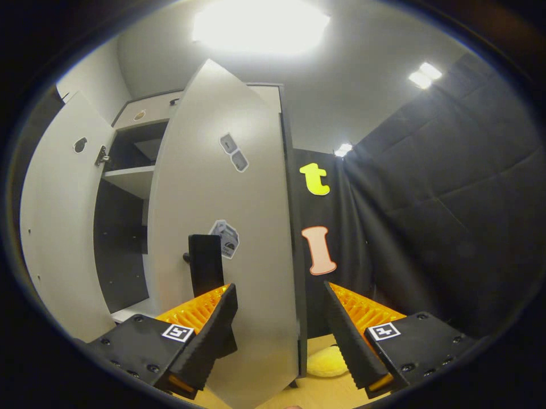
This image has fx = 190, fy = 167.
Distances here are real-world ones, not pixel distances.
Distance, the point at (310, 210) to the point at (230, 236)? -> 800mm
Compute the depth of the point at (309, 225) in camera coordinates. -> 963mm
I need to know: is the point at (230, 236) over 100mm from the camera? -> yes
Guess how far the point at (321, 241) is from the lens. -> 933mm
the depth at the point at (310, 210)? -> 1004mm
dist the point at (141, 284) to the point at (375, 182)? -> 1269mm
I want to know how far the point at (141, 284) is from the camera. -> 491mm
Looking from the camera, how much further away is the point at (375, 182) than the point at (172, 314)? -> 833mm
